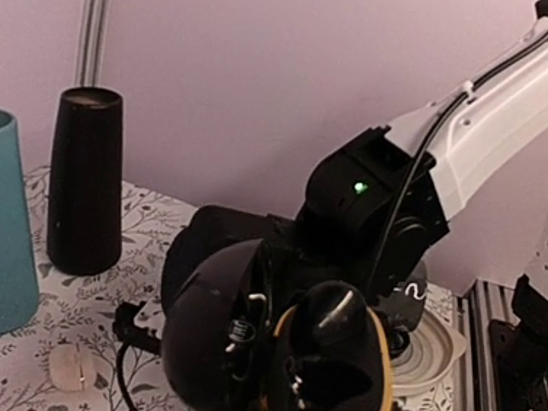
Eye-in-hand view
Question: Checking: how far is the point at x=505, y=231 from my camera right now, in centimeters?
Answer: ~71.3 cm

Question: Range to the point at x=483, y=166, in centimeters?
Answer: ~29.4 cm

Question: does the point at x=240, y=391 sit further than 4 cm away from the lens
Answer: yes

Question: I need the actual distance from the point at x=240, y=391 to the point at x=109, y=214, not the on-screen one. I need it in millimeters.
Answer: ~521 mm

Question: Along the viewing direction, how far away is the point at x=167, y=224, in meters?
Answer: ~0.730 m

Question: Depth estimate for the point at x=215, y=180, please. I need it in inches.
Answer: ~32.7 in

